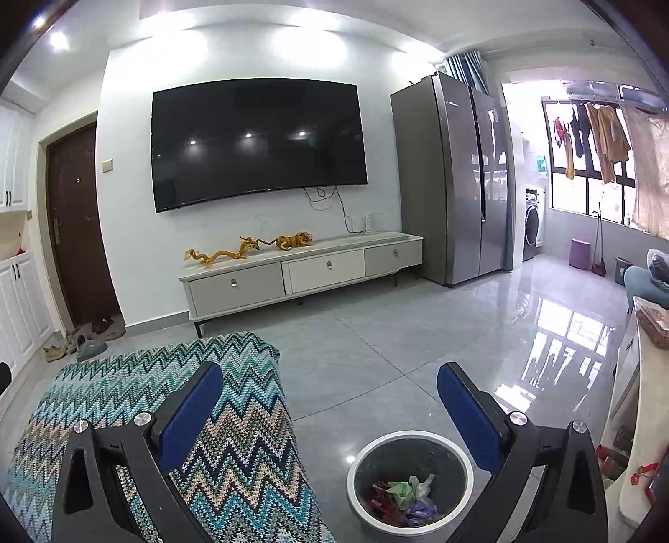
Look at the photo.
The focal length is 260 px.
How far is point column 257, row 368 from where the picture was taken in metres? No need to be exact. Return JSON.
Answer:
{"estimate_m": 0.4}
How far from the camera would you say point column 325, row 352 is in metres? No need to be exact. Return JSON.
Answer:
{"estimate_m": 1.3}
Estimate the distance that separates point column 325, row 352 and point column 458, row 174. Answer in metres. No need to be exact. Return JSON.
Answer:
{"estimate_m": 1.6}
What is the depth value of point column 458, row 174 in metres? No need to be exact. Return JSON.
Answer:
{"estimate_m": 1.6}
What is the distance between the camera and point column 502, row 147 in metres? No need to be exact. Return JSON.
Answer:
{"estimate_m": 1.7}
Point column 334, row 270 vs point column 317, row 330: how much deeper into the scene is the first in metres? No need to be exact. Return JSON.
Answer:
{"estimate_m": 0.3}
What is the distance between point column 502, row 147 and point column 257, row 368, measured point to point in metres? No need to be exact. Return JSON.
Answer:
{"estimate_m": 2.6}
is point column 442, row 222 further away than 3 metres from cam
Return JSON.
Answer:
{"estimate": false}
